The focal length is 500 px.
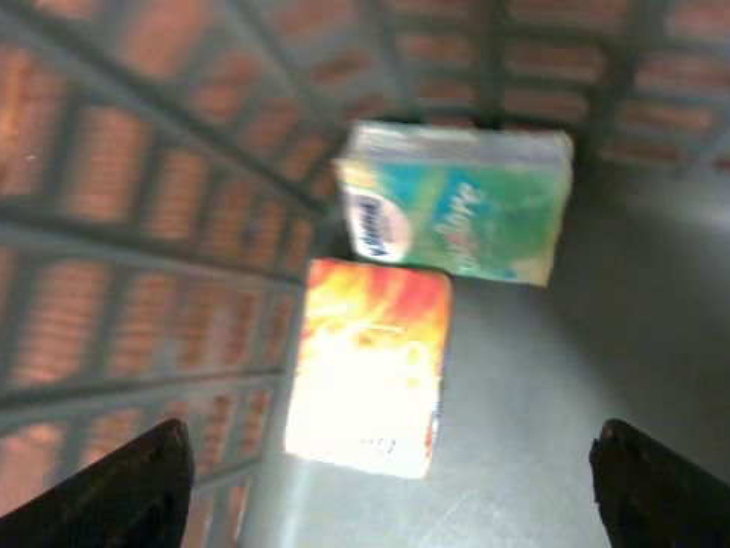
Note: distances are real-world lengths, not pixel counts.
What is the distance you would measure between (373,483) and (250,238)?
11.0 cm

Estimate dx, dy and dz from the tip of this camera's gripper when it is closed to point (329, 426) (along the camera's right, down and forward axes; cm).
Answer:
(-1.6, 2.1, 8.4)

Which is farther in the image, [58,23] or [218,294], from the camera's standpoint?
[218,294]

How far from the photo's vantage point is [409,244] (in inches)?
6.95

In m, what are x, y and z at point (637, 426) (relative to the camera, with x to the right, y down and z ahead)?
(0.102, 0.057, 0.179)

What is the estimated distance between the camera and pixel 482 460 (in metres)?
0.19

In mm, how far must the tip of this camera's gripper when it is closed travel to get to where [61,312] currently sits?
73

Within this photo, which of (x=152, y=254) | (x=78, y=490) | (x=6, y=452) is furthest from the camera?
(x=152, y=254)

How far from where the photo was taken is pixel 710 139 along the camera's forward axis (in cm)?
14.7

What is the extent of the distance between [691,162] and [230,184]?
15.2cm

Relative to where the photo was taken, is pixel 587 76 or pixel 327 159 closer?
pixel 587 76

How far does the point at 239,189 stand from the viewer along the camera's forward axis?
5.96 inches

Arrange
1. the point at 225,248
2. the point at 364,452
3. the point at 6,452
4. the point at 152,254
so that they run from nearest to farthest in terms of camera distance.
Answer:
the point at 6,452 < the point at 152,254 < the point at 225,248 < the point at 364,452

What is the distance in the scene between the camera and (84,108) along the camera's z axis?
99mm

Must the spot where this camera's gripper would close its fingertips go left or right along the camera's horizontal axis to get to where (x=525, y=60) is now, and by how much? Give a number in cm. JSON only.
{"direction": "right", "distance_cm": 4.1}

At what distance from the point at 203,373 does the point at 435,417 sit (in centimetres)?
8.8

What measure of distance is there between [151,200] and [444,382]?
0.418ft

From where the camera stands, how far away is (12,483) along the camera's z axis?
0.10 metres

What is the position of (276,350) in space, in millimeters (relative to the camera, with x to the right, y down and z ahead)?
(-35, 30, 195)

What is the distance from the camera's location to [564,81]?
0.14 meters

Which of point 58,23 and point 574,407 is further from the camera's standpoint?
point 574,407

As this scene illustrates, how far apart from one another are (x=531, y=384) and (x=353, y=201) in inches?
3.84

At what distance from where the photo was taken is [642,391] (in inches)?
7.06

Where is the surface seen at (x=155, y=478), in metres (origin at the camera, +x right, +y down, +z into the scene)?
(-0.036, 0.035, 0.087)

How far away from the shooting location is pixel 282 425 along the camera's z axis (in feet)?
0.65

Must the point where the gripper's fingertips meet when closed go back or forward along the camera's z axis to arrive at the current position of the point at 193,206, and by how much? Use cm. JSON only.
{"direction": "forward", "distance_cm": 4.0}

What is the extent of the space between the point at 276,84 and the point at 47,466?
0.11 meters
